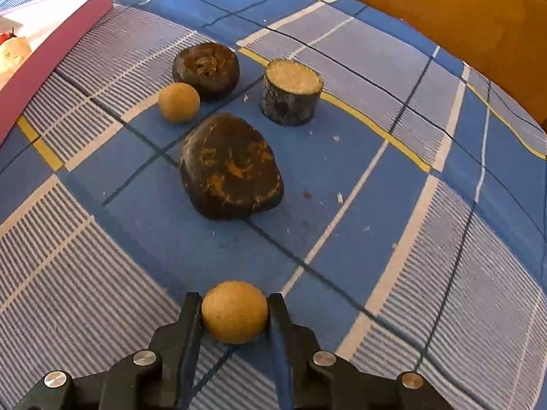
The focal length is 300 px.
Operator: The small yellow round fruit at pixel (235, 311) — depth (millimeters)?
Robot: About 104 mm.
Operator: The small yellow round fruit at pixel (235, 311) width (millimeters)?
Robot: 25 mm or so.
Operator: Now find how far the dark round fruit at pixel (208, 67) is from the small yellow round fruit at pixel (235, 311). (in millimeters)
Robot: I'd say 137 mm.
